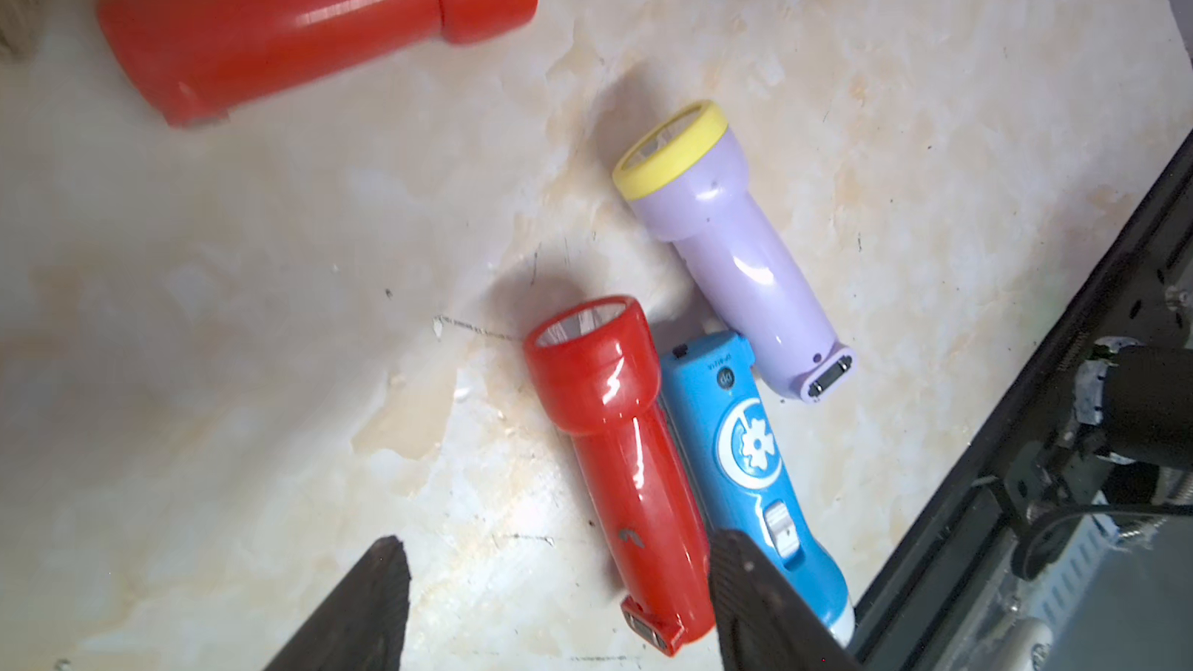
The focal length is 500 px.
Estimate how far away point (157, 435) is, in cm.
15.5
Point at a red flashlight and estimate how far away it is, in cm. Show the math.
Location: (590, 353)
Endpoints: (575, 308), (686, 642)
Apparent size = sqrt((686 - 575)^2 + (642 - 308)^2) = 352 px
Physical size: about 12.1 cm
Depth = focal length * physical size / apparent size = 500 * 12.1 / 352 = 17.2 cm
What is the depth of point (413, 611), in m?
0.181
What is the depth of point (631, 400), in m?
0.166
